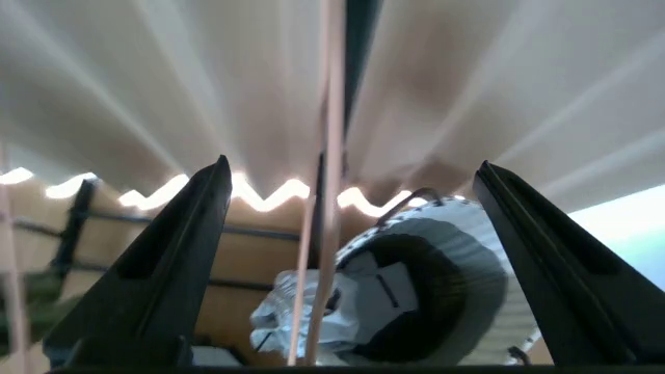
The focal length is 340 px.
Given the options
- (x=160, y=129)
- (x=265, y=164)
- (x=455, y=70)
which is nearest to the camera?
(x=455, y=70)

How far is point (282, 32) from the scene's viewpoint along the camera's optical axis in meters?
0.434

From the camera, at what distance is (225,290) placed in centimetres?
96.3

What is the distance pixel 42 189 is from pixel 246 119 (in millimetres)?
797

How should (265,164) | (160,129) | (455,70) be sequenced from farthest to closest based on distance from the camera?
(265,164) > (160,129) > (455,70)

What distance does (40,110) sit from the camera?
0.574 meters

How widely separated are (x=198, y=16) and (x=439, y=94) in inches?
15.45

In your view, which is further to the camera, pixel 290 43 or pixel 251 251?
pixel 251 251

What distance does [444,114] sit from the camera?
0.637 metres

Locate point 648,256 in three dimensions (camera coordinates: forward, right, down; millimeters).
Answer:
(765, 734, 157)

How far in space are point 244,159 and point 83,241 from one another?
1.886 ft

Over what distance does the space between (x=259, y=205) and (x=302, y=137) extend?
0.377 meters

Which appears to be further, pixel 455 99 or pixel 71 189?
pixel 71 189

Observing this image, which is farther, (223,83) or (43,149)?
(43,149)

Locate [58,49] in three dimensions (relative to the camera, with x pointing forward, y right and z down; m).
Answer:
(0.452, -0.371, -0.190)

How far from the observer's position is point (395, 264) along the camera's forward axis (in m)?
0.948

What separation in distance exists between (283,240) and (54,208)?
2.256 ft

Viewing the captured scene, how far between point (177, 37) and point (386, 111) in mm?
364

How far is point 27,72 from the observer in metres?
0.479

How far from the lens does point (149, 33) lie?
418mm

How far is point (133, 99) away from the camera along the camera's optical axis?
56.1 centimetres

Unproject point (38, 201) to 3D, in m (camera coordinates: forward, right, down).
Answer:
(0.985, -0.867, 0.038)

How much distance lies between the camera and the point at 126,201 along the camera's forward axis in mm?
1010
